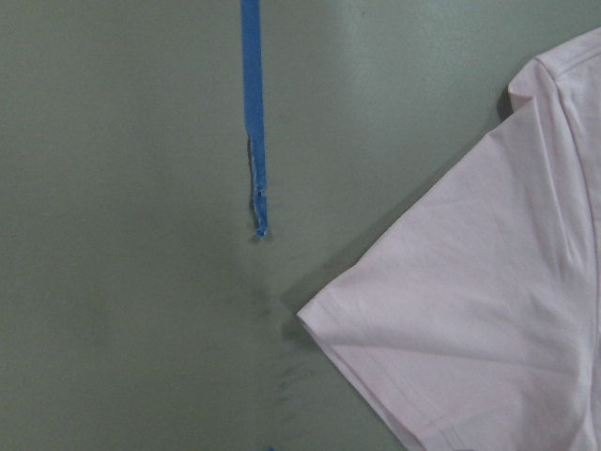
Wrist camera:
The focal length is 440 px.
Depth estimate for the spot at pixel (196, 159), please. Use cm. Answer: 22.4
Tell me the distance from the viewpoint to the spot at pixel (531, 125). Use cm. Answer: 26.0
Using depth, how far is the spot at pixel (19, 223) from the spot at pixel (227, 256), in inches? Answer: 3.9
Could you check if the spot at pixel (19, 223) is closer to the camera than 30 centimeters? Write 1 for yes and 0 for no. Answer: 1
